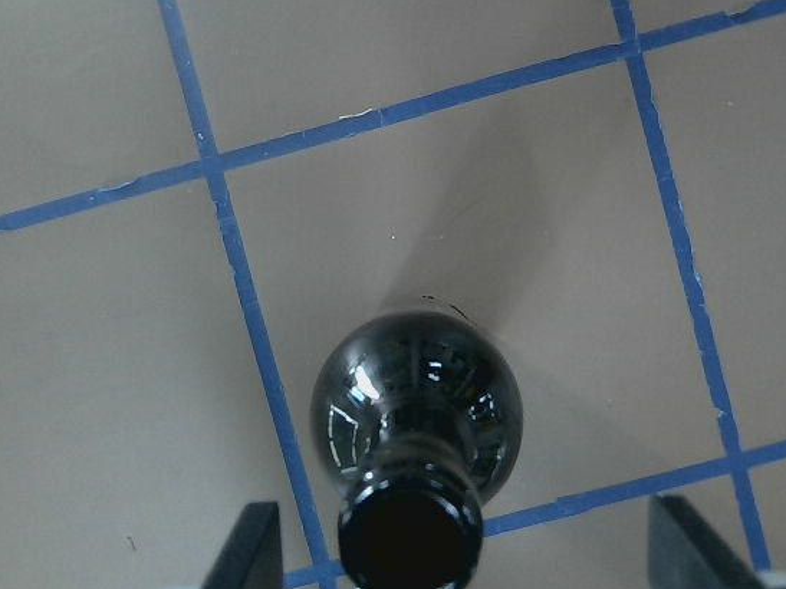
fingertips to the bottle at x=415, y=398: 3.9 centimeters
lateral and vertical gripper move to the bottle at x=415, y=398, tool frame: left: 1.1 centimeters, up: 2.0 centimeters
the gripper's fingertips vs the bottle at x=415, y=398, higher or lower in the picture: lower
